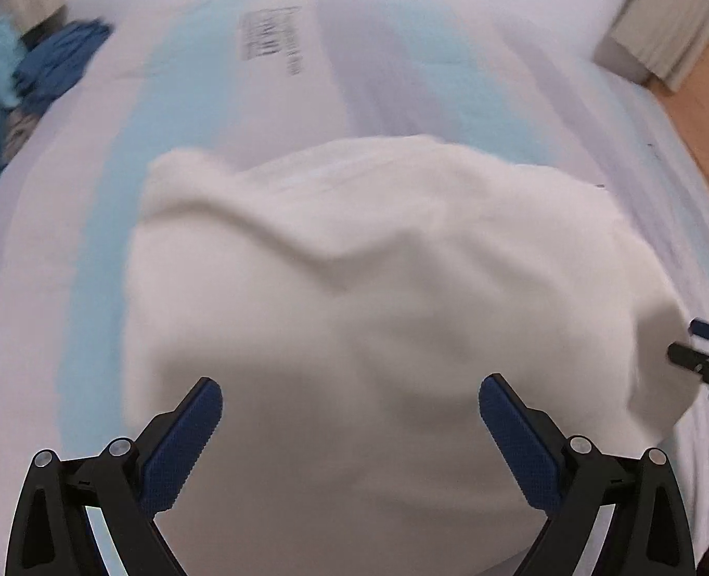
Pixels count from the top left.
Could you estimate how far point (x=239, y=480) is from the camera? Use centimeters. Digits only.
16.5

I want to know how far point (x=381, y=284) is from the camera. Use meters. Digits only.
0.206

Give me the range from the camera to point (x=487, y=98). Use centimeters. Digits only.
44.6

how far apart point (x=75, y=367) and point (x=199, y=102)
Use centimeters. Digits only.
34.8

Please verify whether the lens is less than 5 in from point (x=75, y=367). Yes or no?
no

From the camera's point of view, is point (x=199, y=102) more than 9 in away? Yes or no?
yes

